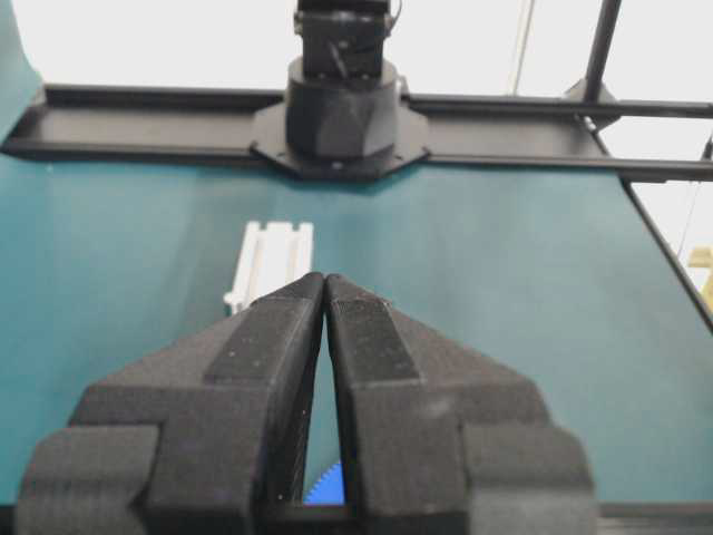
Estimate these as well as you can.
Query: Is the spot at pixel (x=378, y=158) nearer to the camera than the spot at pixel (x=511, y=353), or the other way round?
Result: The spot at pixel (x=511, y=353).
Query: Is the spot at pixel (x=54, y=285) nearer to the camera than the spot at pixel (x=231, y=176), or the other way round?
Result: The spot at pixel (x=54, y=285).
Query: Is the spot at pixel (x=676, y=482) nearer to the camera than the spot at pixel (x=547, y=381), or the other way round?
Result: The spot at pixel (x=676, y=482).
